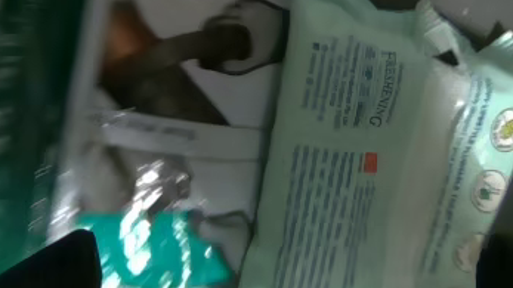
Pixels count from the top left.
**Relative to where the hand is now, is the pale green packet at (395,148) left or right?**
right

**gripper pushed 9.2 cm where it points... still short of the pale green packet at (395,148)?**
no

